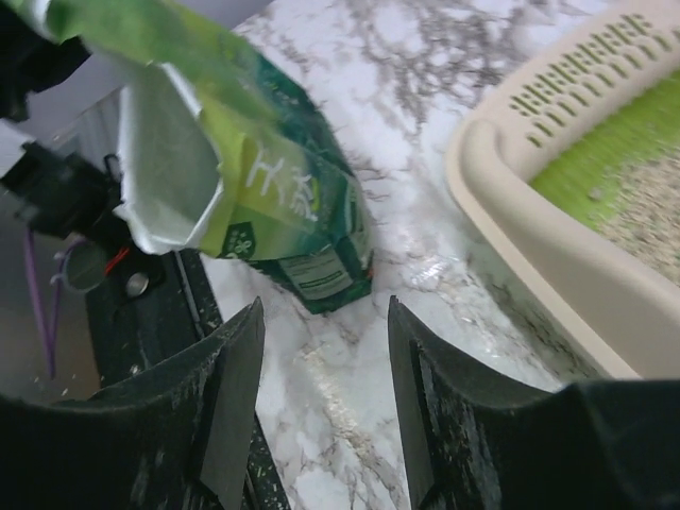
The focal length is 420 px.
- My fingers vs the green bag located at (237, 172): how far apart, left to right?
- left 4.5 cm
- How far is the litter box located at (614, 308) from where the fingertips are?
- 17.3 cm
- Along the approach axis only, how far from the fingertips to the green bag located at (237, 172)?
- 8.3 cm
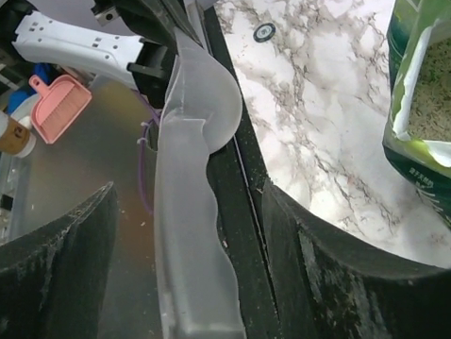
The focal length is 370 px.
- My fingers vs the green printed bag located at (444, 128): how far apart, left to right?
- right 23.1 cm
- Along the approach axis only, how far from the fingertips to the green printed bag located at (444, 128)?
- 14.8 cm
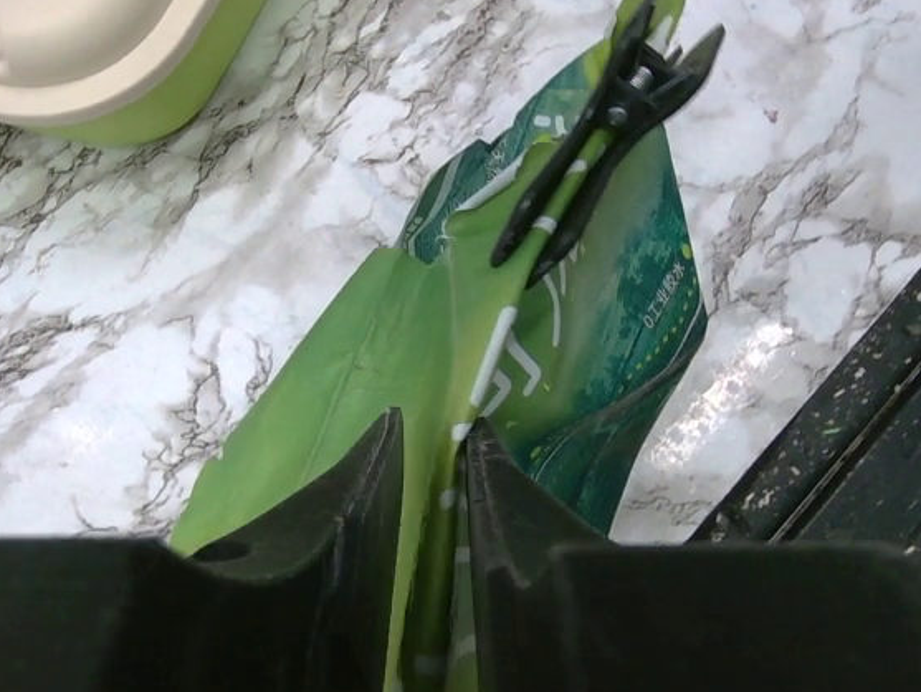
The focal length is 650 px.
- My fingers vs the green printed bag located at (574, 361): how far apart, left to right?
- right 3.8 cm
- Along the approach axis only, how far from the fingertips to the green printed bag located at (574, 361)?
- 3.3 cm
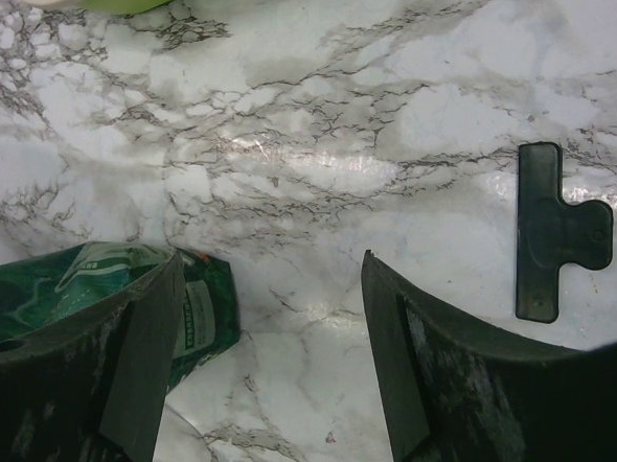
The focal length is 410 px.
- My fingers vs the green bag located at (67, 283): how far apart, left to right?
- left 12.8 cm
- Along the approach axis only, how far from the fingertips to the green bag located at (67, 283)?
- 4.6 cm
